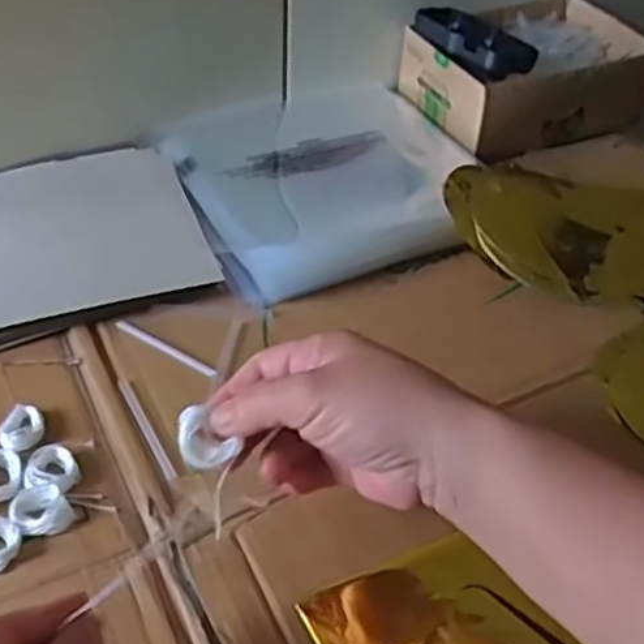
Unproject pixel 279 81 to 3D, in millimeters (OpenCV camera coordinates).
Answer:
(-37, -210, 728)

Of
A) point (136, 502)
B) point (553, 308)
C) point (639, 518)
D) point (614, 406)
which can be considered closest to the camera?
point (639, 518)

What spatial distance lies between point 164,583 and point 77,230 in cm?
29.5

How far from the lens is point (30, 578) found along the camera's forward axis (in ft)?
1.359

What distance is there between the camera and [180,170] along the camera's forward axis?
65.6 centimetres

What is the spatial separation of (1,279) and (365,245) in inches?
9.94

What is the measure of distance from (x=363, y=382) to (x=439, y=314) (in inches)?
9.08

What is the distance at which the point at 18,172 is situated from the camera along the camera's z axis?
64.5 centimetres

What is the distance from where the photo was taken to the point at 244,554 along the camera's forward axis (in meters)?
0.429

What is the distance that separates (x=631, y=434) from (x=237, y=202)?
1.036ft

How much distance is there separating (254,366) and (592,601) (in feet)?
0.577

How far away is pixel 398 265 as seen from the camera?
0.605m

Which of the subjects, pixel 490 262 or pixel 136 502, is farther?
pixel 490 262

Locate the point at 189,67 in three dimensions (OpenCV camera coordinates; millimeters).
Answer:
(-117, -225, 734)

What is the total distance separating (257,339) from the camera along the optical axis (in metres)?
0.548

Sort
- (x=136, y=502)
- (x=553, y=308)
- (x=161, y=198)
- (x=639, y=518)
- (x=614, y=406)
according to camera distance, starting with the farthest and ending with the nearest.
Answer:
1. (x=161, y=198)
2. (x=553, y=308)
3. (x=614, y=406)
4. (x=136, y=502)
5. (x=639, y=518)

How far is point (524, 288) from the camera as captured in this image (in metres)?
0.576

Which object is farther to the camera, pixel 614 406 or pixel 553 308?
pixel 553 308

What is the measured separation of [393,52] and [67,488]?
509 millimetres

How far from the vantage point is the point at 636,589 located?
0.303 meters

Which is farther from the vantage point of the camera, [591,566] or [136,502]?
[136,502]

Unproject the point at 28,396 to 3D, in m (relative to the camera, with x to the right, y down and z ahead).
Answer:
(-0.179, 0.046, 0.505)

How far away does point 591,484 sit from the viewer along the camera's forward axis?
317mm
